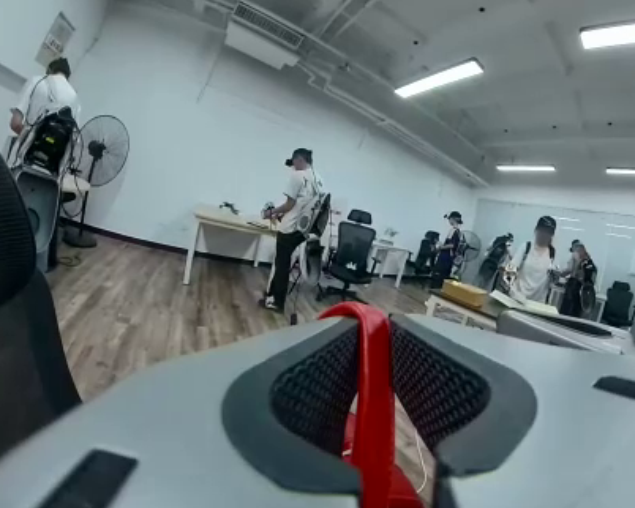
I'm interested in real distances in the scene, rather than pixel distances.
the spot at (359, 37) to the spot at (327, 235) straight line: 3.10 m
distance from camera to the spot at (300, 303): 2.86 m
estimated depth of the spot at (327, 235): 3.89 m
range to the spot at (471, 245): 5.21 m
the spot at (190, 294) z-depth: 2.37 m
